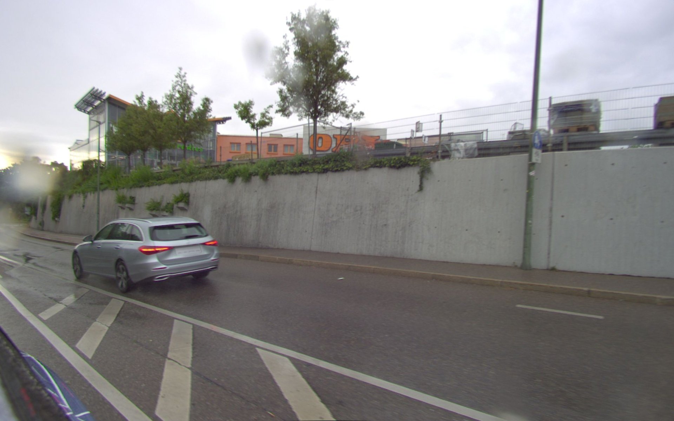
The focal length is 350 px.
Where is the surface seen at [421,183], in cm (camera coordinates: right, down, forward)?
(240, -67, 943)

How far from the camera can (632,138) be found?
24.2ft

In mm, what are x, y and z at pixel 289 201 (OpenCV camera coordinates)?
(-1498, -251, 12464)

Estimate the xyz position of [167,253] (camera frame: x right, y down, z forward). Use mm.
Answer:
(-2756, 712, 5864)

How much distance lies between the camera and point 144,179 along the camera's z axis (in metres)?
21.1

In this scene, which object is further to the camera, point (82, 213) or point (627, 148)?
point (82, 213)

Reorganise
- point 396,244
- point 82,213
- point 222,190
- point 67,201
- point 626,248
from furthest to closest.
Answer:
point 67,201
point 82,213
point 222,190
point 396,244
point 626,248

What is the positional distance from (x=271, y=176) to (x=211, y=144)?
35.2 m

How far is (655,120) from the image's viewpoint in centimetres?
887

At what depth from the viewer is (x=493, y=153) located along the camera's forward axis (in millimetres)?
8378

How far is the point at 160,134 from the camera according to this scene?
24.2 m

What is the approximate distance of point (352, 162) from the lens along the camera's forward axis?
10832mm

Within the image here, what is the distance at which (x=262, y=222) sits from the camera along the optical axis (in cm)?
1331

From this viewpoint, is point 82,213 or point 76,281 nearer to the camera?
point 76,281

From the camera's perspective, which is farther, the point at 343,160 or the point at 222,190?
the point at 222,190

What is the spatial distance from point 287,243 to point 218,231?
6043mm

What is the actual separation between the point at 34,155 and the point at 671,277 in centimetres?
8186

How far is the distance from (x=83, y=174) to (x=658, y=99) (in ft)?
136

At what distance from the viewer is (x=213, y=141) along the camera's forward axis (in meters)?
44.9

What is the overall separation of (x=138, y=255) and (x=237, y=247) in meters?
1.79

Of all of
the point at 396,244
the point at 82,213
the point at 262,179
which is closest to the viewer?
the point at 396,244

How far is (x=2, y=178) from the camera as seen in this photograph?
76.8m

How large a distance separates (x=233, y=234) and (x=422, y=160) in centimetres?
542
